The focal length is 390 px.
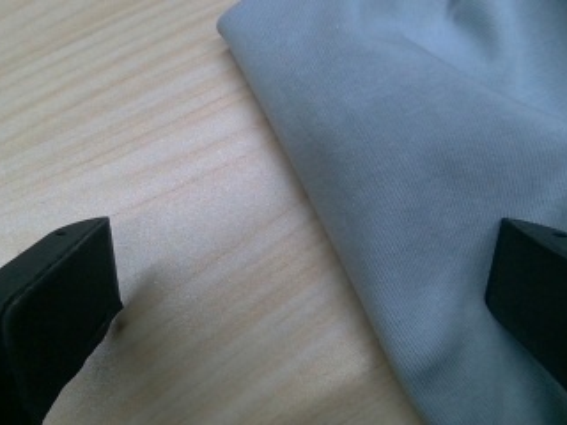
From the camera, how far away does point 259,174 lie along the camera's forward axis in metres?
0.114

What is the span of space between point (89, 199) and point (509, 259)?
108 mm

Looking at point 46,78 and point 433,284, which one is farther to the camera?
point 46,78

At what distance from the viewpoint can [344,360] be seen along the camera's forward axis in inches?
3.77

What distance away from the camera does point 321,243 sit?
0.352 ft

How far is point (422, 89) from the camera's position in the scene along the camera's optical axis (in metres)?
0.096

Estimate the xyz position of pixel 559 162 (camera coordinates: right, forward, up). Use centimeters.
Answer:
(6.5, 9.3, 1.2)

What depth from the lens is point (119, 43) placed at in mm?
132

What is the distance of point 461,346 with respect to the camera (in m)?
0.085

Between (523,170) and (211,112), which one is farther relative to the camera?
(211,112)

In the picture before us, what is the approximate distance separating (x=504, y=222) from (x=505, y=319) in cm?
2.1

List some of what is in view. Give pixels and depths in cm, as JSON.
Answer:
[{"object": "cloth", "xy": [461, 133], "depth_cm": 9.4}]

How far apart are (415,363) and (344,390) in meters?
0.020

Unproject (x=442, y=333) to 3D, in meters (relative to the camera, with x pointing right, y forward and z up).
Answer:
(0.035, 0.085, -0.027)

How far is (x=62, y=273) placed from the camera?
6.7 centimetres

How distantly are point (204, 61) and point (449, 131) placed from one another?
8.2 cm

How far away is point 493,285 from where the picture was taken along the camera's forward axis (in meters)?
0.087

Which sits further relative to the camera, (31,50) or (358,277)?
(31,50)
